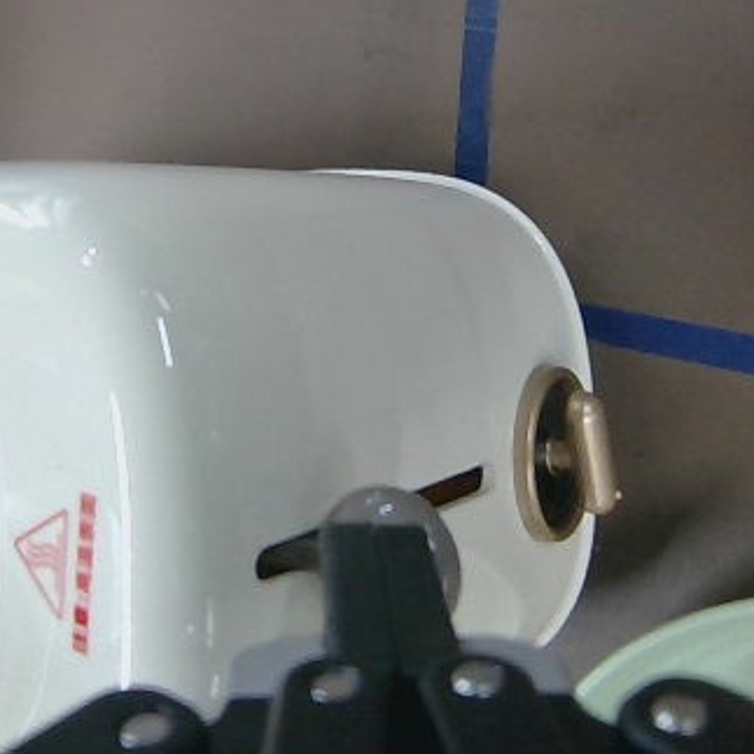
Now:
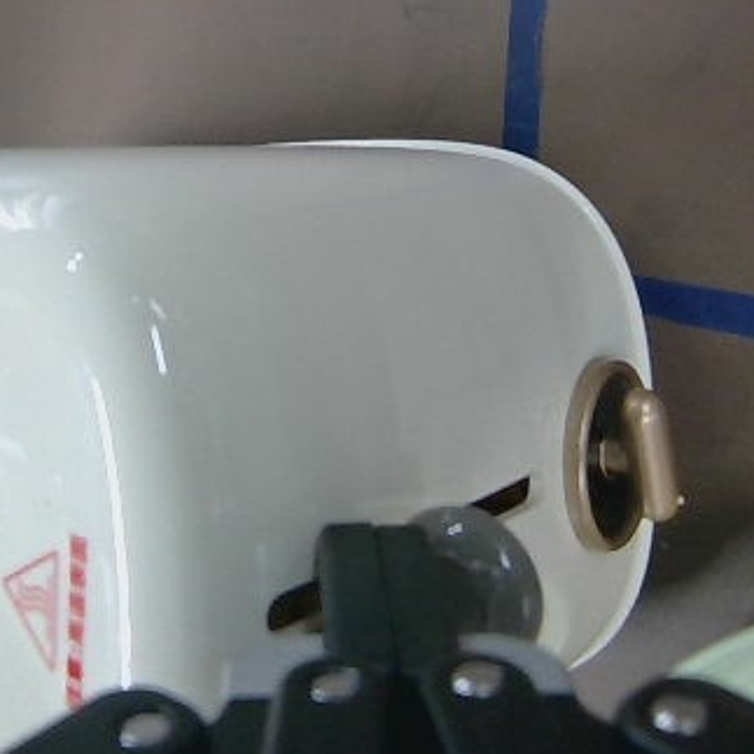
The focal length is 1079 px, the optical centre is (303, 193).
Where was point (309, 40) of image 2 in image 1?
[275, 77]
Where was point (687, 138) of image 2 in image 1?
[621, 177]
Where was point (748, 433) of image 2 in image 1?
[673, 444]
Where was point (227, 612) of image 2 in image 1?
[223, 602]
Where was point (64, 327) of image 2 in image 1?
[79, 352]
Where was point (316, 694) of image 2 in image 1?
on the gripper
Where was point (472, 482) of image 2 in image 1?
[431, 488]
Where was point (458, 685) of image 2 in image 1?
on the gripper
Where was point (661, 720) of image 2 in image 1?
on the gripper
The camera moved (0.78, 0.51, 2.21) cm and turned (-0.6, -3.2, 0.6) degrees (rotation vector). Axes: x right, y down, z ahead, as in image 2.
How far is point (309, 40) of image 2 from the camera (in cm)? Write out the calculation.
Same point in image 1: (275, 77)
Lens distortion: small
Corrected for the turn = (275, 77) rotated by (0.6, 3.2, -0.6) degrees = (334, 66)
Parallax in y = 66 − 40 = 26 px
Pixels from centre = 66 − 193 = -127 px
Depth = (focal length × move down − pixels from centre × move ahead) ÷ parallax = (1079 × 0.51 − (-127) × 2.21) ÷ 26 = (550.29 − (-280.67)) ÷ 26 = 830.96 ÷ 26 = 32.0 cm
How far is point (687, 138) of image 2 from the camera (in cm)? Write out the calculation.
Same point in image 1: (621, 177)
Lens distortion: small
Corrected for the turn = (621, 177) rotated by (0.6, 3.2, -0.6) degrees = (687, 162)
Parallax in y = 162 − 138 = 24 px
Pixels from centre = 162 − 193 = -31 px
Depth = (focal length × move down − pixels from centre × move ahead) ÷ parallax = (1079 × 0.51 − (-31) × 2.21) ÷ 24 = (550.29 − (-68.51)) ÷ 24 = 618.8 ÷ 24 = 25.8 cm
